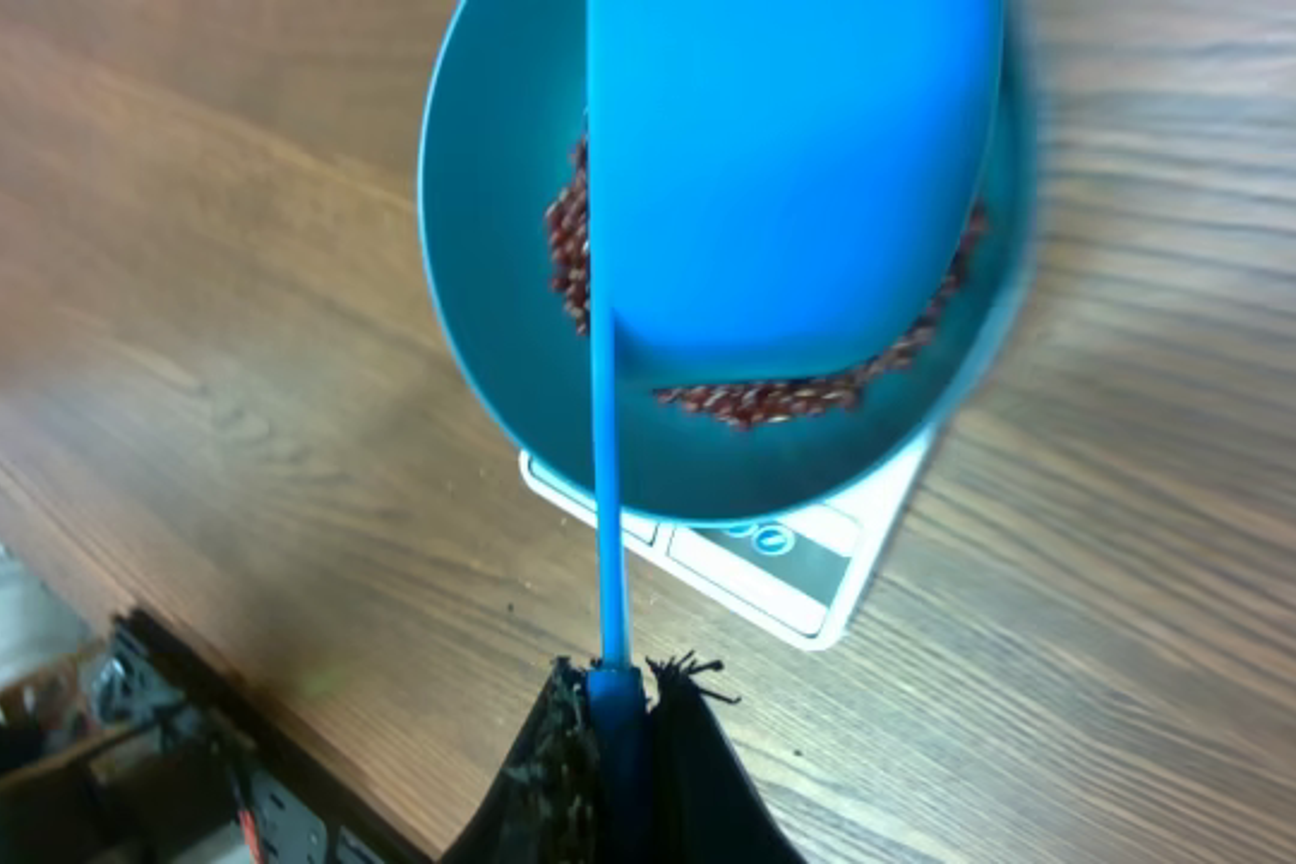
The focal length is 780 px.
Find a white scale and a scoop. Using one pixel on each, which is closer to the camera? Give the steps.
White scale: pixel (783, 567), depth ≈ 28.7 cm
Scoop: pixel (793, 111), depth ≈ 14.5 cm
Depths: 14.5 < 28.7
Closer: scoop
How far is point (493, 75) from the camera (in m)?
0.23
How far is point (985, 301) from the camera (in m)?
0.18
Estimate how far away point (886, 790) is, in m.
0.30
